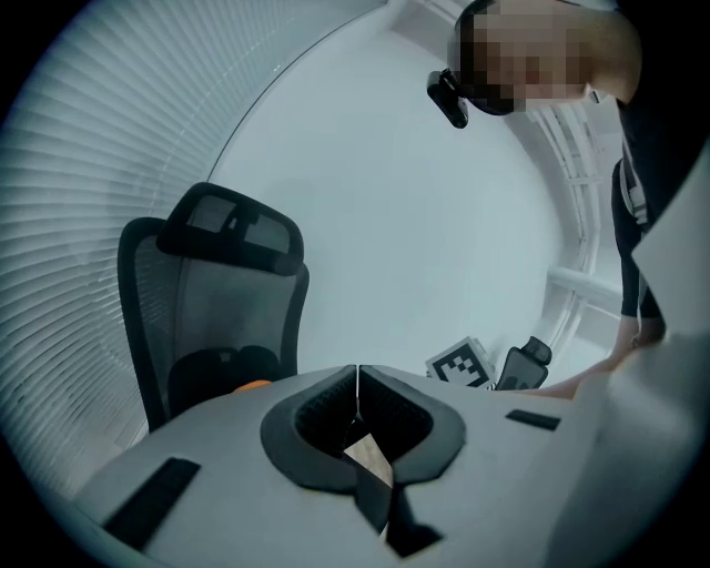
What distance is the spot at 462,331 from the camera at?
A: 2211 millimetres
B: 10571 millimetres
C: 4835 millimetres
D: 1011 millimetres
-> D
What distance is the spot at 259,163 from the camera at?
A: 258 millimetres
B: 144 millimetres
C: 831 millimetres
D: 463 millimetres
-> D
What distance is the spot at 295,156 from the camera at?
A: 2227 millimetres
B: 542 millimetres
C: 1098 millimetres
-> B
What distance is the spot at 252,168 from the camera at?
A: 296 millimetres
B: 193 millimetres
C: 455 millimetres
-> C
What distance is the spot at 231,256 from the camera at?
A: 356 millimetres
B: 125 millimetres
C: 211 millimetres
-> A
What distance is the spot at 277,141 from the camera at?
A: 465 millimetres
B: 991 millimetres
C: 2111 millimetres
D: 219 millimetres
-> A
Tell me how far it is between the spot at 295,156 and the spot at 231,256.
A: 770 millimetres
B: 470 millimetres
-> B
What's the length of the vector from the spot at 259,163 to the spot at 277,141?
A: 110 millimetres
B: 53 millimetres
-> A
